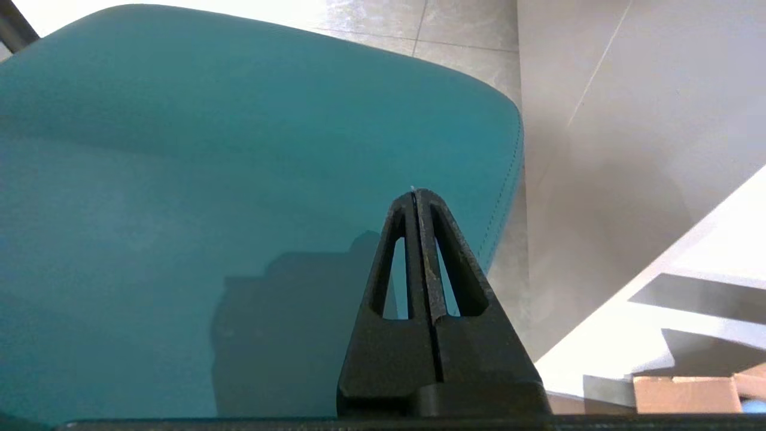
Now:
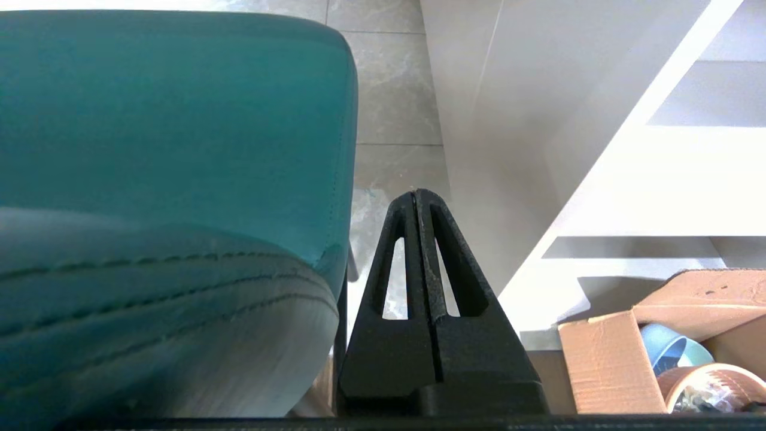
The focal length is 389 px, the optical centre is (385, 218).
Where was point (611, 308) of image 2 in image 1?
[702, 370]
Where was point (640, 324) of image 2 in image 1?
[742, 397]
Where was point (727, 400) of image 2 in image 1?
out of view
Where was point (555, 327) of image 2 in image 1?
[629, 378]
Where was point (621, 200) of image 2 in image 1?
[749, 243]
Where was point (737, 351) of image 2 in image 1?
out of view
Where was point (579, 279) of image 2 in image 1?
[664, 330]
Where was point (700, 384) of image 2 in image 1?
out of view
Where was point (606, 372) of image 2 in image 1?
out of view
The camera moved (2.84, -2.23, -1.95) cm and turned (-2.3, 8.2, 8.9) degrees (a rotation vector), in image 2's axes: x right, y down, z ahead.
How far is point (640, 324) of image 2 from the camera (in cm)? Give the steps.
In image 1: (742, 397)
Lens distortion: small
Without the rotation = (742, 397) rotated by (2.3, -8.2, -8.9) degrees = (665, 314)
Disparity in x = 665 - 640 = 25 px
Pixels from centre = 665 - 385 = 280 px
Depth = (focal length * move right - pixels from centre * move ahead) / disparity = (389 * 2.84 - 280 * (-1.95)) / 25 = (1104.76 - (-546)) / 25 = 1650.76 / 25 = 66.0 cm
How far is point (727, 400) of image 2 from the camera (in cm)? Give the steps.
In image 1: out of view, so can't triangulate
Depth ~ 63.5 cm
